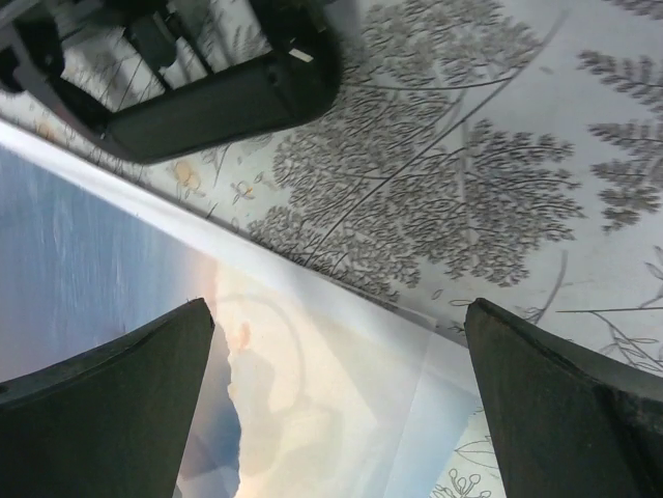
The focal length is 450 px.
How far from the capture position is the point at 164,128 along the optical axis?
0.182m

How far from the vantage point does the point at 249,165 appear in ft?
0.643

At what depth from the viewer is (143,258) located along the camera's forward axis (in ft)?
0.813

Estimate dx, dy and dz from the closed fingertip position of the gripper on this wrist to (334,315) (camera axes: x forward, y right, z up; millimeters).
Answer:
(48, -1, -9)

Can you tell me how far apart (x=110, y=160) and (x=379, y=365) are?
17.5cm

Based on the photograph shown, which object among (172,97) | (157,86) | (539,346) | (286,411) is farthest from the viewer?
(286,411)

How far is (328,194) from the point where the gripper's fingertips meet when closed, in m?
0.053

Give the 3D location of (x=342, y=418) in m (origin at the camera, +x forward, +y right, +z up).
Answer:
(0.216, 0.005, -0.082)

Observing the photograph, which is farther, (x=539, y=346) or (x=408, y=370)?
(x=408, y=370)

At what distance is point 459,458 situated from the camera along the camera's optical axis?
0.192 m

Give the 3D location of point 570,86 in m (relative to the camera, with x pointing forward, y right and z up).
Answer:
(0.130, 0.070, 0.048)

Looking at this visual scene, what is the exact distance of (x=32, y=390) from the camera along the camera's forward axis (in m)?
0.075

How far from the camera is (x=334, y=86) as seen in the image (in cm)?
15.1

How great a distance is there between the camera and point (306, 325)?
207mm

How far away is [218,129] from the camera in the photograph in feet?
0.568

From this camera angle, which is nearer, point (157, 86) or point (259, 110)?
point (259, 110)

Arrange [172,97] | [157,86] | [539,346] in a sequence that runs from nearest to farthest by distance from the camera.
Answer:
[539,346] → [172,97] → [157,86]

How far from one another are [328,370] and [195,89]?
5.24 inches

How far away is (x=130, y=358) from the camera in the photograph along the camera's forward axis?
0.310 ft

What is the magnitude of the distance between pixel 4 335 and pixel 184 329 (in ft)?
1.123

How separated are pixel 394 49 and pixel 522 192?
64mm

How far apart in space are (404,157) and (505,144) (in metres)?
0.035

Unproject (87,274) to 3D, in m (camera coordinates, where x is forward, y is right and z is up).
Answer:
(0.280, -0.152, -0.016)

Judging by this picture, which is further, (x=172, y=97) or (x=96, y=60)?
(x=96, y=60)

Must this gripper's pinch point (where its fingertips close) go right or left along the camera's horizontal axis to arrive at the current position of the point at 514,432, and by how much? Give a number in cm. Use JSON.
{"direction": "right", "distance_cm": 4.3}

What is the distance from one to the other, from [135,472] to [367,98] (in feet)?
0.436

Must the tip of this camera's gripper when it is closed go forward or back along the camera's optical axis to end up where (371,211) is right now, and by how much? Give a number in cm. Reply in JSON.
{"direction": "forward", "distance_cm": 2.6}
